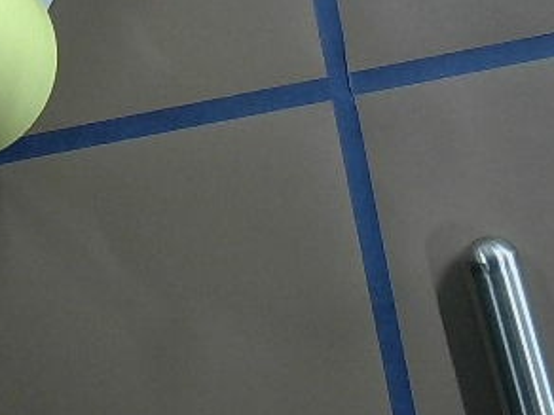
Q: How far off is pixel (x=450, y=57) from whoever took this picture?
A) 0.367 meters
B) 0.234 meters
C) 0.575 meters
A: A)
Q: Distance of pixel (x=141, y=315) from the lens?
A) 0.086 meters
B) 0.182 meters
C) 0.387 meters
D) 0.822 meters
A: C)
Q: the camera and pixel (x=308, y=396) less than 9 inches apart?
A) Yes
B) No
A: B)
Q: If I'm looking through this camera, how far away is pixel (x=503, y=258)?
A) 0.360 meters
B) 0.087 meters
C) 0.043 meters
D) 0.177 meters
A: A)
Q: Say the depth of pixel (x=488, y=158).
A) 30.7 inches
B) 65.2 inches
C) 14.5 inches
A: C)
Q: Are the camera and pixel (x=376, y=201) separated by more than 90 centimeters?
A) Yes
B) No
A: B)
